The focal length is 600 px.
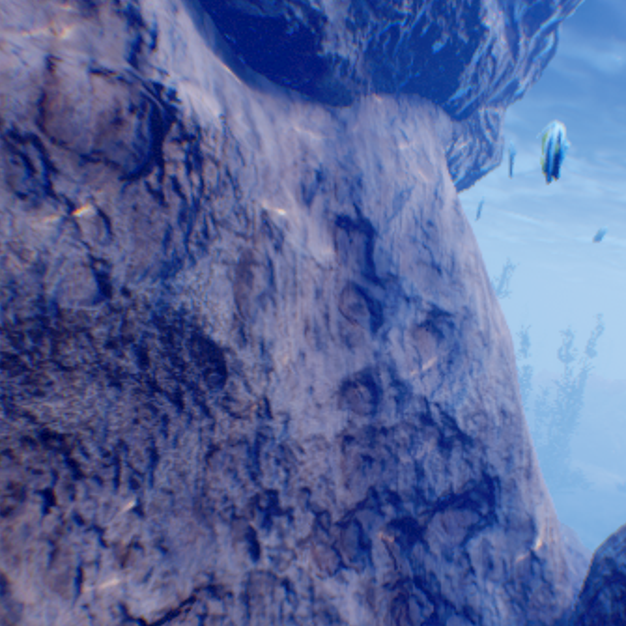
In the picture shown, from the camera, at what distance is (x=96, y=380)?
395 centimetres

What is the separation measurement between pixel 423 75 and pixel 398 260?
2238mm

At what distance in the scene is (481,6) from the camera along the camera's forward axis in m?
6.57

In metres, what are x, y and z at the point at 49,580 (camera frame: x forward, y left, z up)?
(3.59, 1.49, -1.56)

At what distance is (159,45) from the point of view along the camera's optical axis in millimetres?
4583

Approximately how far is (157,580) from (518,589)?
367 centimetres

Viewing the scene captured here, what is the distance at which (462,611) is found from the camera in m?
5.32

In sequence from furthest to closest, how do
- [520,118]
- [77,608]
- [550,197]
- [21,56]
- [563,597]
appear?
[550,197] → [520,118] → [563,597] → [21,56] → [77,608]

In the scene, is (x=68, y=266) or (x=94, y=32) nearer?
(x=68, y=266)

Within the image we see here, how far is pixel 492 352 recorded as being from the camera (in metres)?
6.32

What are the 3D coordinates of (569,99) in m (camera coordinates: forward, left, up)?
(16.59, -7.17, 5.83)

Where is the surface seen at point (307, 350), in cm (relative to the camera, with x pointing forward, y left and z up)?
(521, 1, -35)

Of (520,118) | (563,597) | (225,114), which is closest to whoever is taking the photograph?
(225,114)

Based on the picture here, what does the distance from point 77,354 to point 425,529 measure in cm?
347

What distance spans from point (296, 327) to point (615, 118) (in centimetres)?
1574

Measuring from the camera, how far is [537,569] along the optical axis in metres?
5.75

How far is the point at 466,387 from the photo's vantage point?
5.98 m

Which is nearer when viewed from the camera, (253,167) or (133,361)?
(133,361)

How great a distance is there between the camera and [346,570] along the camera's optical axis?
5.04 m

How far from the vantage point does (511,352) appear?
7.14 m

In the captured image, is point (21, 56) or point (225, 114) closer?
point (21, 56)

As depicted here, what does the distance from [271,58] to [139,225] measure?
2316 mm

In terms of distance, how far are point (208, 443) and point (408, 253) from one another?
3.11m
